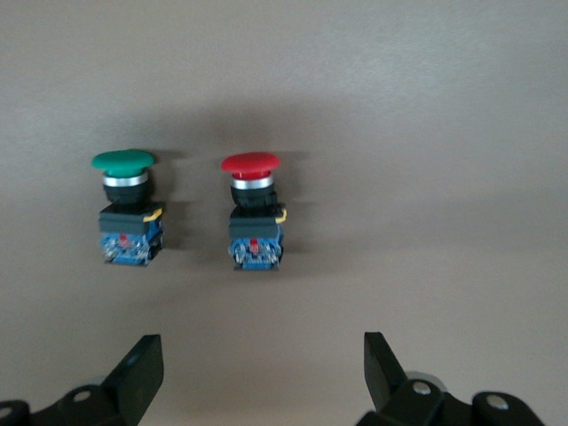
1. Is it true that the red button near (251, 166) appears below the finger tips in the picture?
No
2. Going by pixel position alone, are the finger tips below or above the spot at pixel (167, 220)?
Below
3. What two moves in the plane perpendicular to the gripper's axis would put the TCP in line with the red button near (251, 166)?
1.1 centimetres left and 8.3 centimetres up
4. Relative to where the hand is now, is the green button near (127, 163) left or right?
Left
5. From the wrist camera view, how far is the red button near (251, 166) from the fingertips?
About 10.6 centimetres
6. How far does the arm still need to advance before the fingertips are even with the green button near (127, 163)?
About 7.6 centimetres
